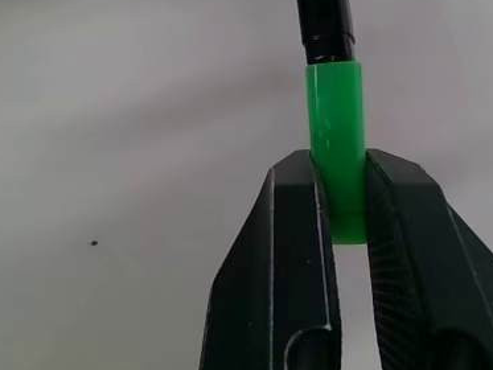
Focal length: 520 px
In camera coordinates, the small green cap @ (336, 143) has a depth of 3.7 in.
